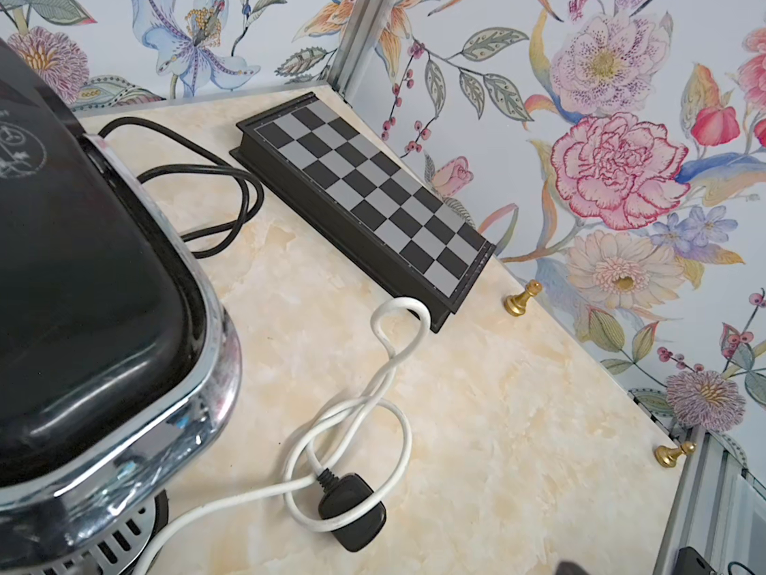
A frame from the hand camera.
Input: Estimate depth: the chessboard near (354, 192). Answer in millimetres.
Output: Somewhere near 538 millimetres.
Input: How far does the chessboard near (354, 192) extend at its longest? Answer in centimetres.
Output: It's about 31.4 centimetres long.
